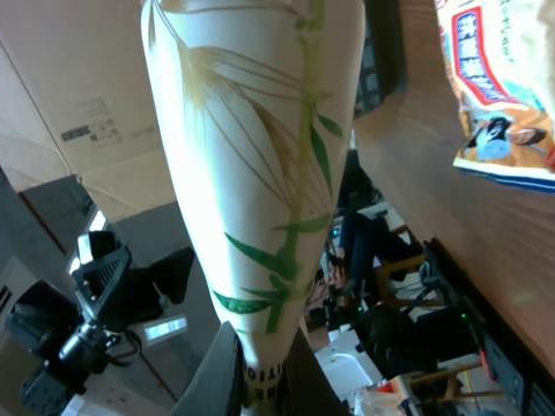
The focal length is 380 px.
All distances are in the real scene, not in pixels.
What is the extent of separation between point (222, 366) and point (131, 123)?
0.833m

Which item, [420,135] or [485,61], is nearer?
[485,61]

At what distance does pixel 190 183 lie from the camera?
0.260 ft

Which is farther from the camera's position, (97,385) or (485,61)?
(97,385)

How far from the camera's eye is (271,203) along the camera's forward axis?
77 millimetres

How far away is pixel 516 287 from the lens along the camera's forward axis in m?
0.410

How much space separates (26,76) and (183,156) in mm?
843

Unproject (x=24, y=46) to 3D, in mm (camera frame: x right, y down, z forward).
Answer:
(-489, -312, 696)

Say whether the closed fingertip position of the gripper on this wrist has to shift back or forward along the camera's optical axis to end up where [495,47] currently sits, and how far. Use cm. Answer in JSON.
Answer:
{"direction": "forward", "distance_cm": 17.1}

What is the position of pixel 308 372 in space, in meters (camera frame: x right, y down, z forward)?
(0.005, 0.030, 0.068)

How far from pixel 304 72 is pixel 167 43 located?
2.7 cm

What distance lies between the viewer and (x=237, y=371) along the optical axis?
73mm

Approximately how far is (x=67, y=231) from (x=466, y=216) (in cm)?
332.6

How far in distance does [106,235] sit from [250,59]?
0.480 metres

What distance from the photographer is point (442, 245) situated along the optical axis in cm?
58.2

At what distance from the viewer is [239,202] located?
7.7cm

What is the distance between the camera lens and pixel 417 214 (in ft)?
2.131

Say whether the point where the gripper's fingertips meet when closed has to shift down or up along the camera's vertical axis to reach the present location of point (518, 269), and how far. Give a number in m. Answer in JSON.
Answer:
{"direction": "down", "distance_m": 0.029}

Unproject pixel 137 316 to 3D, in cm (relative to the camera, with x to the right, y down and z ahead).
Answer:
(-17.3, 13.3, 45.3)

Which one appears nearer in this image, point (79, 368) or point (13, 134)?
point (79, 368)

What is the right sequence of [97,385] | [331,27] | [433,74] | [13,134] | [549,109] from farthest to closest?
1. [13,134]
2. [97,385]
3. [433,74]
4. [549,109]
5. [331,27]

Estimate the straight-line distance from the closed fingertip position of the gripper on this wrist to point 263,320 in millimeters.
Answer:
16

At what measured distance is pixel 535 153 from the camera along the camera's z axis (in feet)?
0.923

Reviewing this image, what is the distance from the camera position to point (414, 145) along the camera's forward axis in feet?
1.856

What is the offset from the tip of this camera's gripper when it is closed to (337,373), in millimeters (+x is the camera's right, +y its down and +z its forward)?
(81, 179, 392)

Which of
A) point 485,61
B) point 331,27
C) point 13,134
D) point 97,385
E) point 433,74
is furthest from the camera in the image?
point 13,134

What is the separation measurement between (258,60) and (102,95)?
2.684 feet
